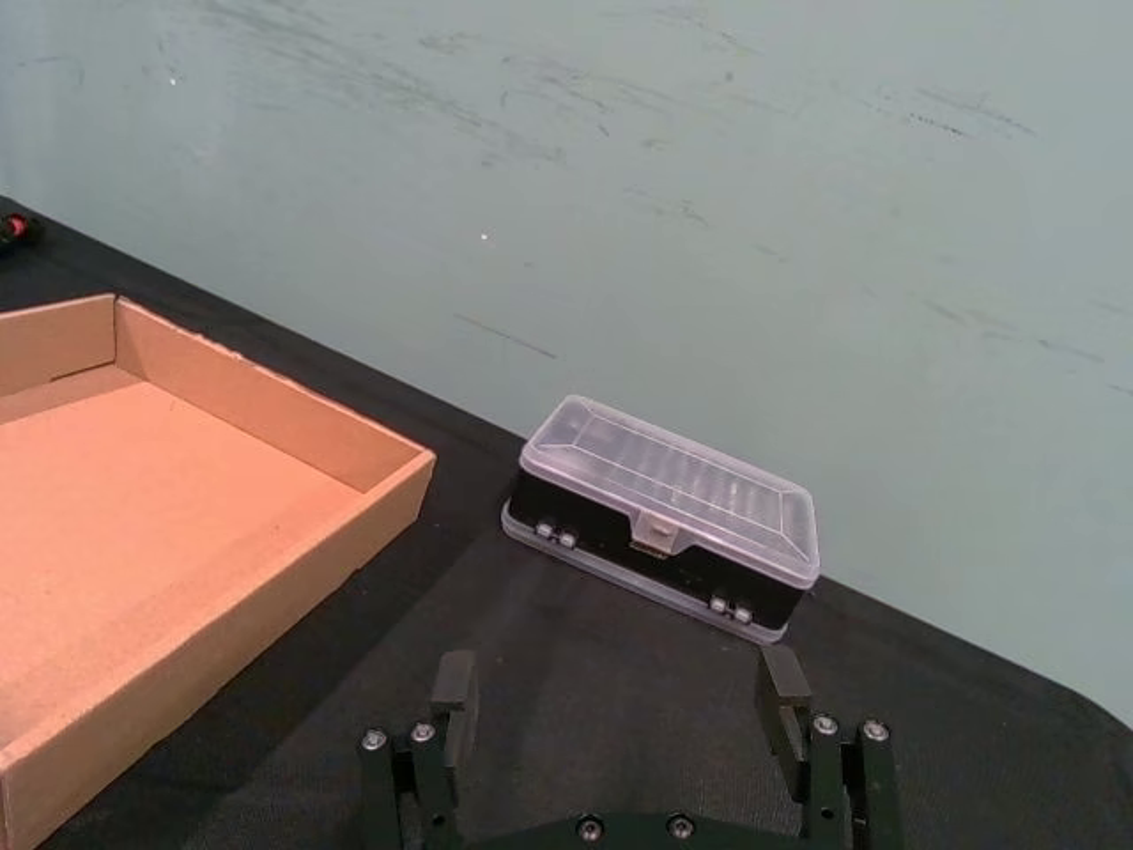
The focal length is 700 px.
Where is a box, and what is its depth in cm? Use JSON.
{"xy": [627, 500], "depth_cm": 34.3}
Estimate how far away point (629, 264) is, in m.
0.653
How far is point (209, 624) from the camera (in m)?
0.210
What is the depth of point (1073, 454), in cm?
57.6
